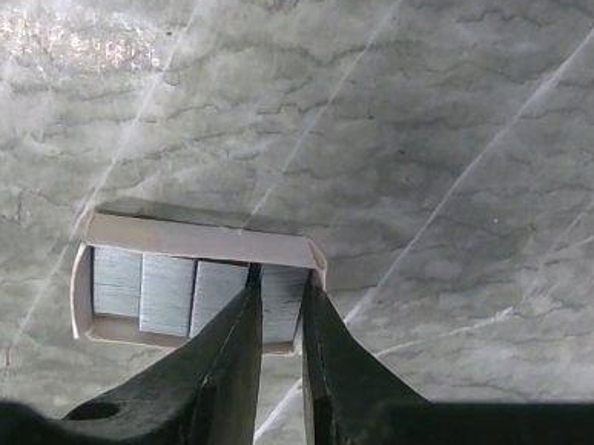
the spot at (561, 117) camera distance: 5.5 inches
the small white cardboard box at (143, 290) / the spot at (151, 164) distance: 1.3 inches
the small white cardboard box at (143, 290) z distance from camera: 5.9 inches
range to the spot at (522, 270): 6.4 inches
camera depth of the spot at (151, 164): 5.6 inches
nearest pick (the spot at (183, 5), the spot at (39, 218)): The spot at (183, 5)
straight-line distance the spot at (522, 270) to the spot at (141, 220): 4.0 inches
